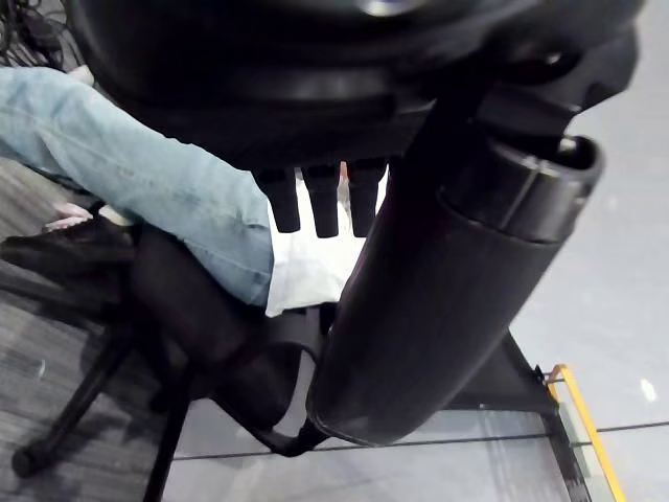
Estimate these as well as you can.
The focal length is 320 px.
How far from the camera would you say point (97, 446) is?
78.4 cm
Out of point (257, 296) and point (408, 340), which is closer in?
point (408, 340)
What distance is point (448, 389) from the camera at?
6.2 cm
